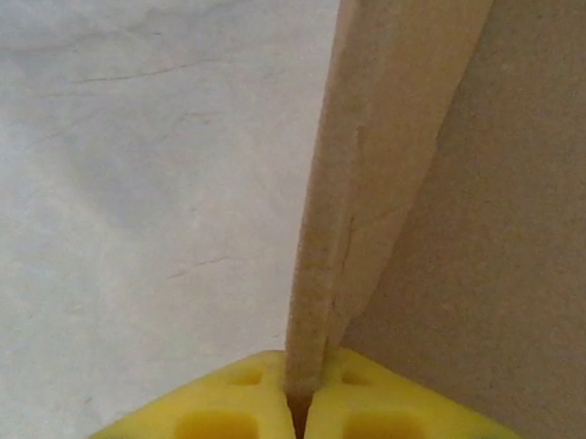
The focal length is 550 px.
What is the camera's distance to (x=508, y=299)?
126mm

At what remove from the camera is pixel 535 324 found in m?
0.128

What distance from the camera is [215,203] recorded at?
15.3 cm

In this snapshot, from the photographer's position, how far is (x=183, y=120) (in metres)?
0.154

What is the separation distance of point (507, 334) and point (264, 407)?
0.077m

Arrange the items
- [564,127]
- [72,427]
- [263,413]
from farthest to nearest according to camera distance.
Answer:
[72,427] > [564,127] > [263,413]

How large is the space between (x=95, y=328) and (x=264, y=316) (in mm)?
45

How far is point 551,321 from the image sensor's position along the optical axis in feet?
0.418

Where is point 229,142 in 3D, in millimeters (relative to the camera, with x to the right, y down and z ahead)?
(-18, -22, 155)

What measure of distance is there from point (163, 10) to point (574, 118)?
0.113 m

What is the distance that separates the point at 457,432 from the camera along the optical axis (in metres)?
0.067

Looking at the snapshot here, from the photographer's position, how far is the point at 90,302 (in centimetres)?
14.6

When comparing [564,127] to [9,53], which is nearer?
[564,127]

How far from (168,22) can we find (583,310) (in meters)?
0.133

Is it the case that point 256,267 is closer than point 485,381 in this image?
No

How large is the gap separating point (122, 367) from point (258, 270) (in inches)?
1.72

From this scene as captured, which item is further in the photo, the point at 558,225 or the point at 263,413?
the point at 558,225

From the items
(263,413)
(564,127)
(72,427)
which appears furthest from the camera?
(72,427)

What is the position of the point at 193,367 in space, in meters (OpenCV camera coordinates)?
(-0.026, 0.039, 0.149)

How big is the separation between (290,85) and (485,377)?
3.70 inches

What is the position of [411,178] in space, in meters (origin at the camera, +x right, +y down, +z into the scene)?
(0.026, -0.009, 0.117)

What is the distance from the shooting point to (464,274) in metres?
0.125

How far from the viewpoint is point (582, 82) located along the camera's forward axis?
112 mm
